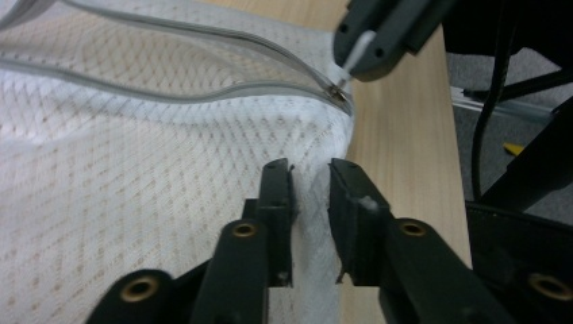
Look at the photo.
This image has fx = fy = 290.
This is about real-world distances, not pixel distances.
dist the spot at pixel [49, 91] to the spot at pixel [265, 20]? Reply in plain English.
Between the spot at pixel [49, 91] and the spot at pixel [265, 20], the distance is 12.7 cm.
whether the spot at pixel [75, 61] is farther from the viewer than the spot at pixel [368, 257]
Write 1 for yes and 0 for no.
1
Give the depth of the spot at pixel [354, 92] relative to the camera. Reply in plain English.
From the viewpoint of this photo, the spot at pixel [354, 92] is 17.3 cm away.
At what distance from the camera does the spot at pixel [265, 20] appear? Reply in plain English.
The camera's distance to the spot at pixel [265, 20] comes out to 19.2 cm.
